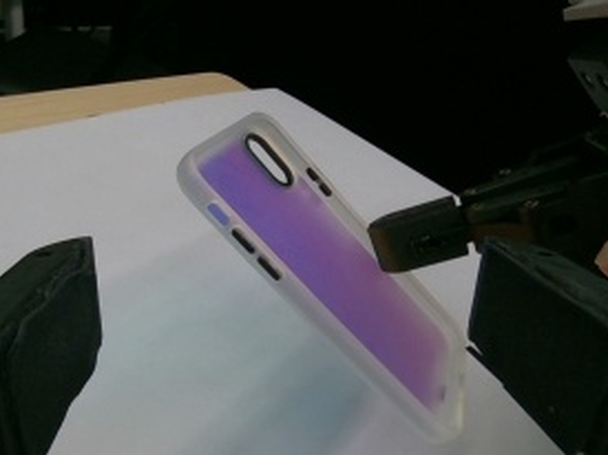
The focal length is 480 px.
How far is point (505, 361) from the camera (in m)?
0.094
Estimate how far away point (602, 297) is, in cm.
7.7
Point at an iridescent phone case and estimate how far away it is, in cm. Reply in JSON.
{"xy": [255, 184], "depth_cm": 19.8}
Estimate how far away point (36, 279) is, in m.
0.082
